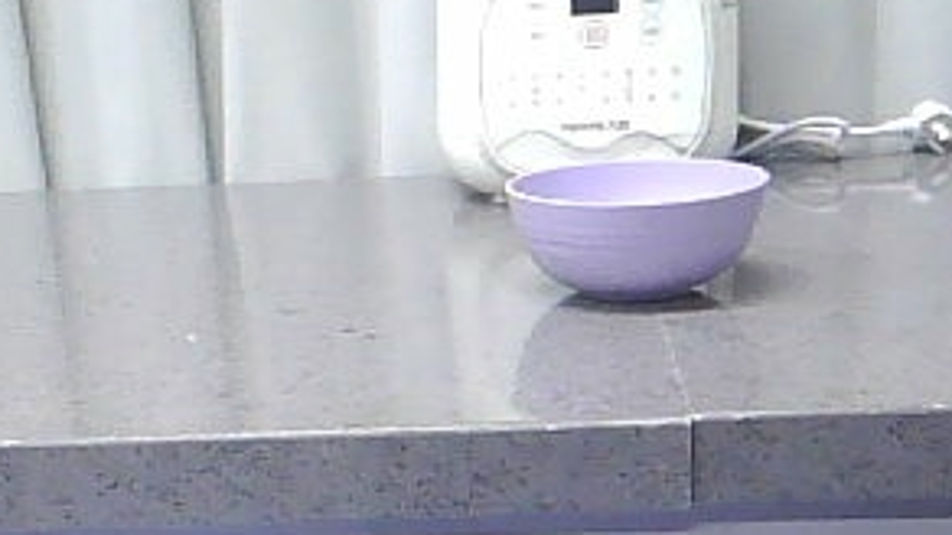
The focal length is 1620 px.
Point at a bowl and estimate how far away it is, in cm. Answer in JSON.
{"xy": [621, 226], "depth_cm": 78.2}
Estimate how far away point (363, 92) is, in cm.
125.6
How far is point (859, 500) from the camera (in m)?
0.663
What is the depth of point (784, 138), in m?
1.217
